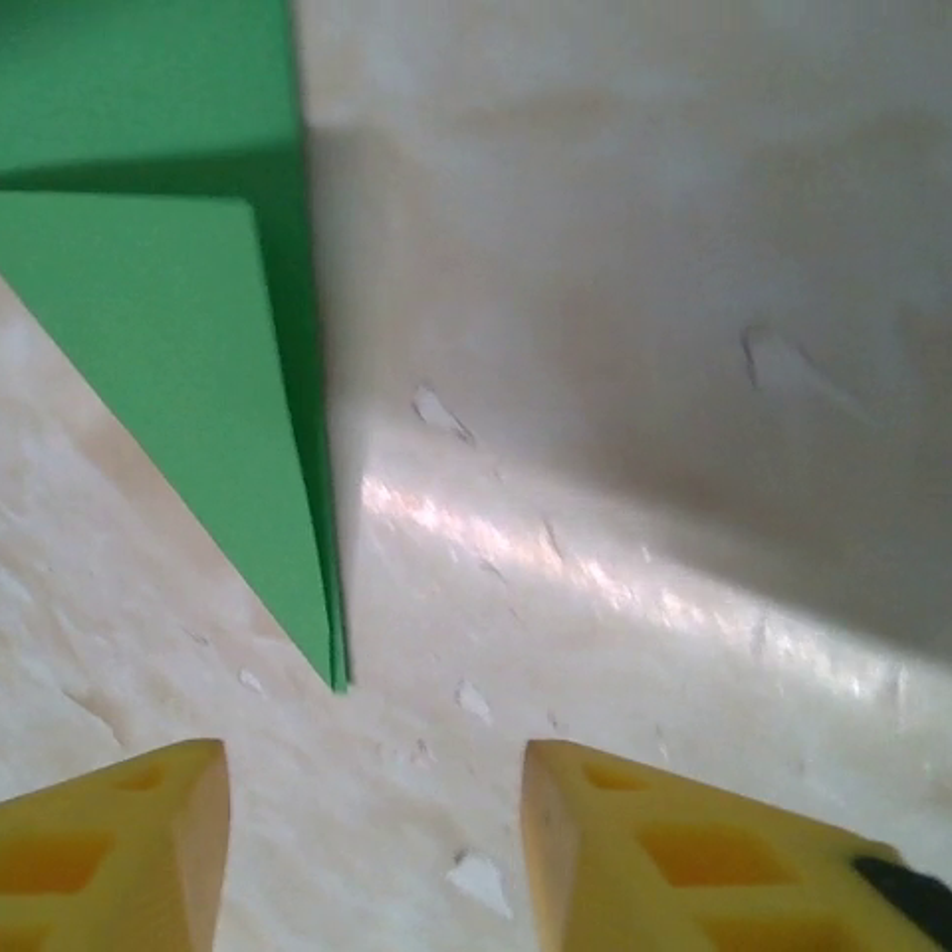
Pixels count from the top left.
How far ahead along the tool axis is the small white fleck near (478, 877) from the TCP, in cm? Use a full sentence.
Along the gripper's pointing direction, the small white fleck near (478, 877) lies ahead of the fingertips by 3.8 centimetres.
Across and up/down, how far is the paper near (68, 98) from where the TCP is pointing, in cm? Use a full sentence.
Pointing the fingers straight at the paper near (68, 98) calls for a shift of 5.9 centimetres to the left and 7.5 centimetres up.
You're trying to reach the small white fleck near (478, 877). Move left or right? Use a full sentence.
Aligning the TCP with the small white fleck near (478, 877) requires a shift to the right.
